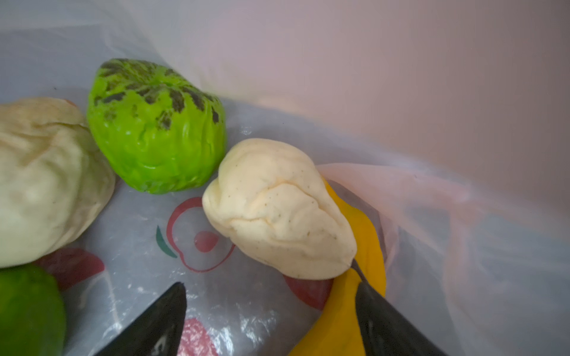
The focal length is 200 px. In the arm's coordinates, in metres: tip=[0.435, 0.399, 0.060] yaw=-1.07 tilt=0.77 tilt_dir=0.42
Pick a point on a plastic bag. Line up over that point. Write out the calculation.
Plastic bag: pixel (478, 251)
Spot straight below the gripper: (265, 276)
Gap right in the picture ≈ 0.164 m
Gap up in the picture ≈ 0.014 m
Picture right, in the arm's axes = (cos(yaw), sin(yaw)) = (cos(-1.07), sin(-1.07)) = (0.480, -0.877)
Picture up, in the arm's axes = (-sin(yaw), cos(yaw)) = (0.877, 0.480)
Move = gap right × picture right + gap up × picture up = 0.164 × (0.480, -0.877) + 0.014 × (0.877, 0.480) = (0.091, -0.137) m
Target = tip + move = (0.435, 0.399) + (0.091, -0.137) = (0.526, 0.262) m
Distance to move = √(0.091² + (-0.137)²) = 0.164 m
Already lined up (within 0.02 m)? 0.164 ≥ 0.02, so no
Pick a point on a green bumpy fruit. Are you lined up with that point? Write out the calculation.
Green bumpy fruit: pixel (157, 122)
Spot straight below the gripper: (265, 276)
Gap right in the picture ≈ -0.053 m
Gap up in the picture ≈ 0.069 m
Picture right, in the arm's axes = (cos(yaw), sin(yaw)) = (cos(-1.07), sin(-1.07)) = (0.480, -0.877)
Picture up, in the arm's axes = (-sin(yaw), cos(yaw)) = (0.877, 0.480)
Move = gap right × picture right + gap up × picture up = -0.053 × (0.480, -0.877) + 0.069 × (0.877, 0.480) = (0.035, 0.080) m
Target = tip + move = (0.435, 0.399) + (0.035, 0.080) = (0.470, 0.479) m
Distance to move = √(0.035² + 0.080²) = 0.087 m
Lined up (within 0.02 m)? 0.087 ≥ 0.02, so no
